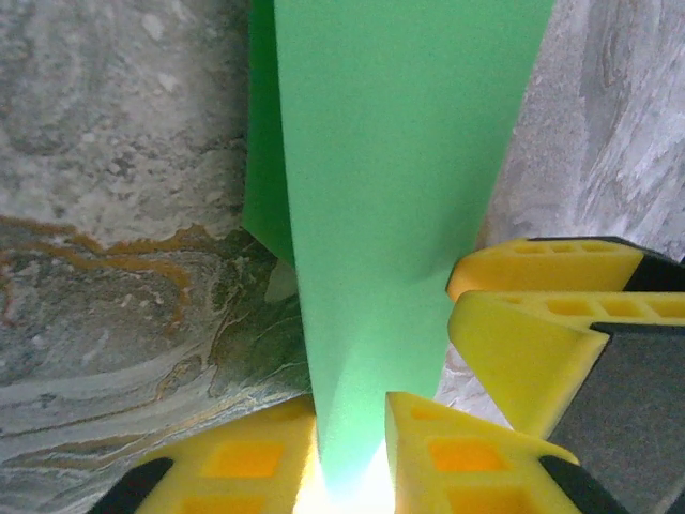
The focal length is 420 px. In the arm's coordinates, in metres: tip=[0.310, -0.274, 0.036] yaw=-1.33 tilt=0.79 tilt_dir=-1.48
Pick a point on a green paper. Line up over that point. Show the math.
Green paper: pixel (402, 91)
Spot straight below the gripper: (294, 366)
Offset right in the picture: about 0.034 m
Offset up in the picture: about 0.062 m
Picture right, in the arm's axes = (cos(yaw), sin(yaw)) = (cos(-1.33), sin(-1.33)) = (0.238, -0.971)
Picture up, in the arm's axes = (-sin(yaw), cos(yaw)) = (0.971, 0.238)
Move = offset right * picture right + offset up * picture up = 0.034 * (0.238, -0.971) + 0.062 * (0.971, 0.238) = (0.068, -0.018) m
New position = tip + move = (0.310, -0.274) + (0.068, -0.018) = (0.378, -0.292) m
Length of the move = sqrt(0.068^2 + (-0.018)^2) = 0.070 m
Lined up before the move (within 0.02 m)? 0.070 >= 0.02, so no
